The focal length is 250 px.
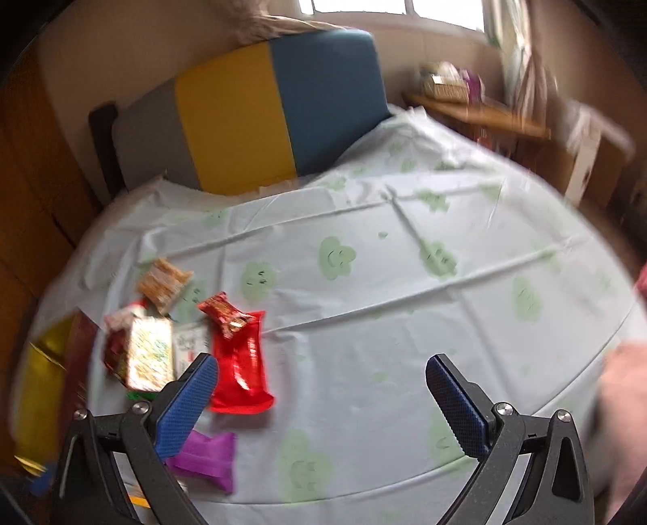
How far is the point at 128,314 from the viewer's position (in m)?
0.263

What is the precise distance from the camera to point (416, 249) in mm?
286

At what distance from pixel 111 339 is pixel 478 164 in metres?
0.703

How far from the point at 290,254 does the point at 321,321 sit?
0.349ft

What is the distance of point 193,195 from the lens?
736 mm

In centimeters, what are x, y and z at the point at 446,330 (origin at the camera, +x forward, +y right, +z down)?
(21.7, 12.1, 4.7)

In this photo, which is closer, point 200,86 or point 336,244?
point 336,244

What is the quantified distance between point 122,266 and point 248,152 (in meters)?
0.620

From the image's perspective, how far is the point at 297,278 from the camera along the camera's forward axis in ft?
0.939

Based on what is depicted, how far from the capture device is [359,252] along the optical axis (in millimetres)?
297

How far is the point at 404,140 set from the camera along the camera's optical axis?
0.608 m

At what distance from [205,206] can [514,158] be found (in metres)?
1.314

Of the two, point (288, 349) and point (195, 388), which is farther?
point (288, 349)

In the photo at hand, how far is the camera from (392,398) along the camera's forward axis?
0.611 ft

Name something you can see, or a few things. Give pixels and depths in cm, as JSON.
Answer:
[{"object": "wooden side shelf", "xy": [477, 109], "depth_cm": 67.1}, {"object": "yellow cracker pack", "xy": [147, 355], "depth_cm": 19.4}, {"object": "purple packet", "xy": [206, 456], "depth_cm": 14.6}, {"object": "long red packet", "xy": [240, 363], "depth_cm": 21.3}]

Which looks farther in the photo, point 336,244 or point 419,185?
point 419,185

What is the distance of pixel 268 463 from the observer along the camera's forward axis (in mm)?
162

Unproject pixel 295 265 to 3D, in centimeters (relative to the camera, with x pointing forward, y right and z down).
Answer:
(30.0, -3.1, -2.0)
